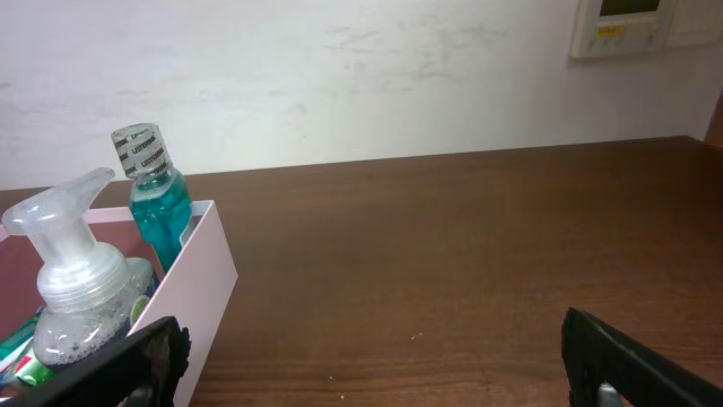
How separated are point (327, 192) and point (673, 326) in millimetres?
398

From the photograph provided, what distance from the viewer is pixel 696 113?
590mm

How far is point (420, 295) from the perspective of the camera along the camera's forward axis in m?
0.338

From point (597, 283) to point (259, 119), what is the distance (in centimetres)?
49.9

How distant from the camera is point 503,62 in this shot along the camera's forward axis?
0.550 metres

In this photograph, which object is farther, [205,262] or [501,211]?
[501,211]

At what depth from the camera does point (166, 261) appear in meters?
0.284

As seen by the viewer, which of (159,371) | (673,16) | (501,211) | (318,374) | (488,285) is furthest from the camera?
(673,16)

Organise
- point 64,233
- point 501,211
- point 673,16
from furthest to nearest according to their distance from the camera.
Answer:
point 673,16 > point 501,211 > point 64,233

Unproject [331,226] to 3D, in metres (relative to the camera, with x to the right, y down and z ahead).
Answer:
(-0.033, 0.030, 0.452)

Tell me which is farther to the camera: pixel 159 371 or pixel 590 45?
pixel 590 45

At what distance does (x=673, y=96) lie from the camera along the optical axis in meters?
0.576

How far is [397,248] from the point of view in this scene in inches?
15.93

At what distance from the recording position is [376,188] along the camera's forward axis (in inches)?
20.84

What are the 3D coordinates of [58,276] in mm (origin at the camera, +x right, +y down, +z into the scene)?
(-162, 40, 196)

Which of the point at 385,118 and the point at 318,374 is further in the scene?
the point at 385,118

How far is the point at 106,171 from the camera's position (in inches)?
8.71

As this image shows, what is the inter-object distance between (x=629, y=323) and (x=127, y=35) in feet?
2.260

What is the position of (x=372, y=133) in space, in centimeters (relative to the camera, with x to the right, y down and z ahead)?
(2.3, -11.2, 60.1)

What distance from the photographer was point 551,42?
536mm

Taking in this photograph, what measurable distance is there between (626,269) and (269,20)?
1.734ft

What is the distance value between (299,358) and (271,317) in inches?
2.19

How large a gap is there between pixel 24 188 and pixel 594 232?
87.9 cm
